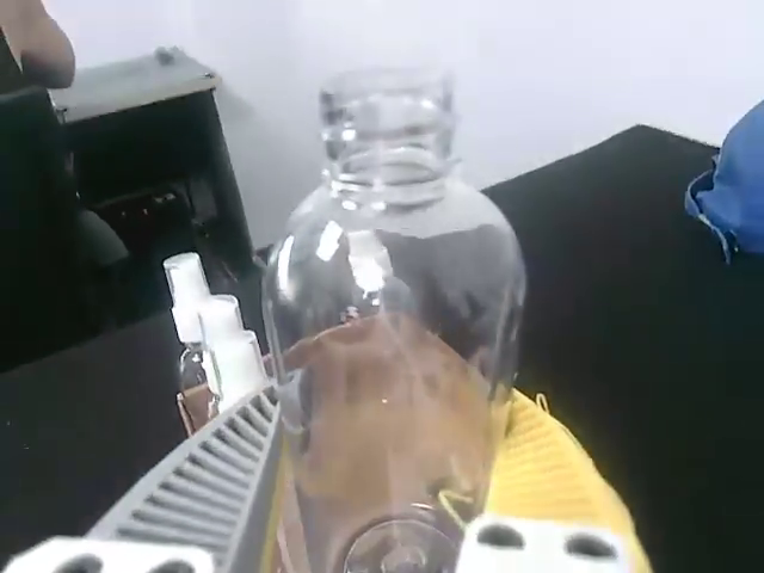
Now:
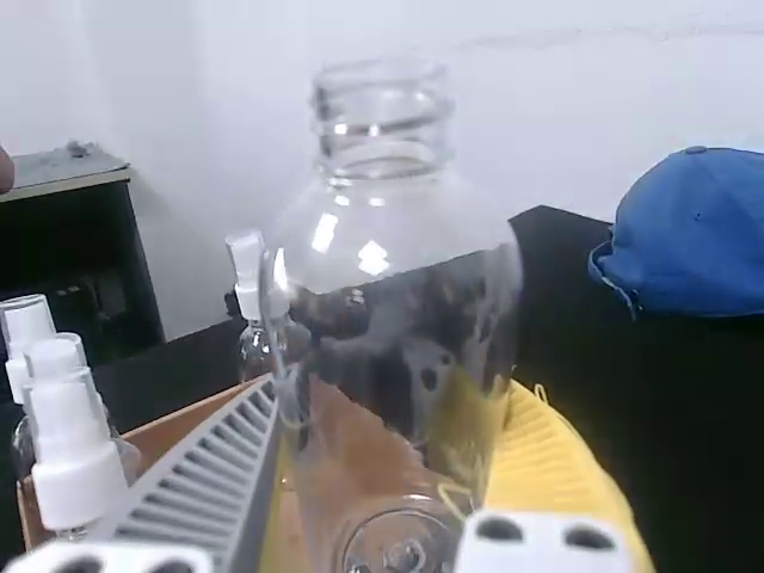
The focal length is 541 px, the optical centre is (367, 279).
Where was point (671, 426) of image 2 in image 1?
[749, 377]
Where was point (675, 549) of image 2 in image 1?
[734, 493]
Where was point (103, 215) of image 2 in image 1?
[191, 123]
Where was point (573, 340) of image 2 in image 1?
[660, 283]
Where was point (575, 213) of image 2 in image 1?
[677, 135]
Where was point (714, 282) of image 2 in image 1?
out of view
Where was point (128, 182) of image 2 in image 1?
[213, 90]
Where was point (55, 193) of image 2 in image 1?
[146, 102]
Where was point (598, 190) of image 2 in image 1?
[711, 113]
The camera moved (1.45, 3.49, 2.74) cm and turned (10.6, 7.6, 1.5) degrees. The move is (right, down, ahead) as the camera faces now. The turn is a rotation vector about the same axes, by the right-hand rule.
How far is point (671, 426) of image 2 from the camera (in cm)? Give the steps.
Match in image 1: (749, 377)
Lens distortion: small
With the camera's turn undone = (749, 377) rotated by (-10.6, -7.6, -1.5) degrees = (669, 464)
Disparity in y = 464 - 426 = 38 px
Pixels from centre = 464 - 279 = 185 px
Depth = (focal length * move down - pixels from centre * move ahead) / disparity = (541 * 3.49 - 185 * 2.74) / 38 = (1888.09 - 506.9) / 38 = 1381.19 / 38 = 36.3 cm
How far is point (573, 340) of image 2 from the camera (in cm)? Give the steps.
Match in image 1: (660, 283)
Lens distortion: small
With the camera's turn undone = (660, 283) rotated by (-10.6, -7.6, -1.5) degrees = (578, 375)
Disparity in y = 375 - 340 = 35 px
Pixels from centre = 375 - 279 = 96 px
Depth = (focal length * move down - pixels from centre * move ahead) / disparity = (541 * 3.49 - 96 * 2.74) / 35 = (1888.09 - 263.04) / 35 = 1625.05 / 35 = 46.4 cm
